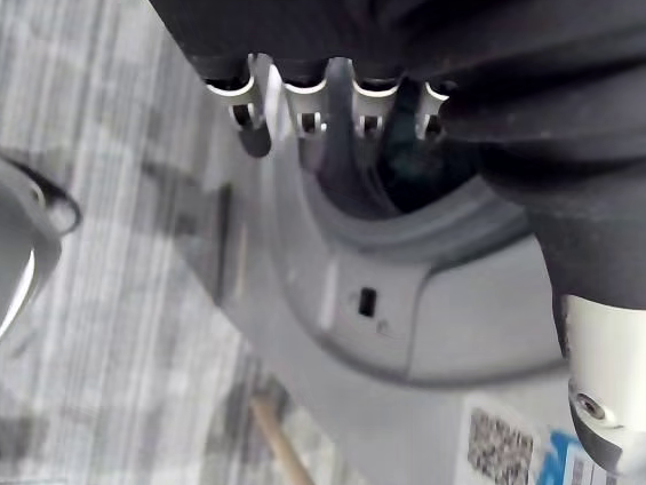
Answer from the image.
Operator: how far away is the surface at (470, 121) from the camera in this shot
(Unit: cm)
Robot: 5.7cm.
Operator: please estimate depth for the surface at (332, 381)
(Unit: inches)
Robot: 9.5in.
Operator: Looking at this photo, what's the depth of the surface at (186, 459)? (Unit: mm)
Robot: 568mm.
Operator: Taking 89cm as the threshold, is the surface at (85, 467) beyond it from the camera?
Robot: No.
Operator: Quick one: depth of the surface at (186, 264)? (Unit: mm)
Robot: 564mm.
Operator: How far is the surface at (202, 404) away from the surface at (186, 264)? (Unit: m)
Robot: 0.235m.
